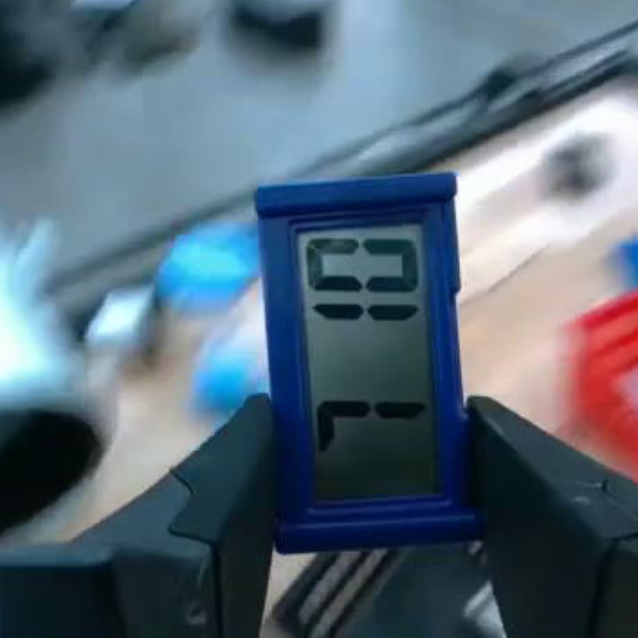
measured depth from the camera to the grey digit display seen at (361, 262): 4 inches
